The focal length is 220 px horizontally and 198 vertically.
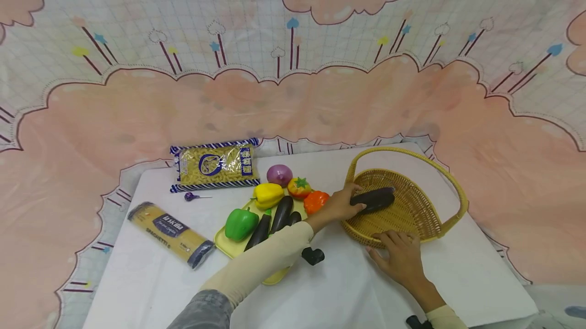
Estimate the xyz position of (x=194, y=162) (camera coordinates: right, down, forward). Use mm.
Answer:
(-325, -7, 684)

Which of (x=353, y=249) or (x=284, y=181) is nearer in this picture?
(x=353, y=249)

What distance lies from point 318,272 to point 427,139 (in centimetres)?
61.0

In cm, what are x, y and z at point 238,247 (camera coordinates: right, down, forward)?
(-16.0, 24.5, 58.2)

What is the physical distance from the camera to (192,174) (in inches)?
26.74

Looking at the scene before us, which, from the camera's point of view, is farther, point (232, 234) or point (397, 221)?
point (397, 221)

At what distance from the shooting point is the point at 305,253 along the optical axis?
425 mm

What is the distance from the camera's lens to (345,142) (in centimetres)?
79.1

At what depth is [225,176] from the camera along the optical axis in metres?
0.68

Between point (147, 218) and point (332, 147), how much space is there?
2.022 feet

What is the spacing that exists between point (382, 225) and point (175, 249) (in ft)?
1.79

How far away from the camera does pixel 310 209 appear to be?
23.93 inches

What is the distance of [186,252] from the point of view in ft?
1.77

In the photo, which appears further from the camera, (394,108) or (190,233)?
(394,108)

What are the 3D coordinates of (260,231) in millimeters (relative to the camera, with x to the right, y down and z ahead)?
(-100, 195, 575)

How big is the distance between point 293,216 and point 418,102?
542 millimetres

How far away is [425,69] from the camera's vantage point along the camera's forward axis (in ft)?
1.95

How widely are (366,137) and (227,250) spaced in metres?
0.59

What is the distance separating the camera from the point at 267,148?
76.6 cm

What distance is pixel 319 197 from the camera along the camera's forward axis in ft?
2.01

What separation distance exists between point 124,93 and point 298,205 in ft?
1.75
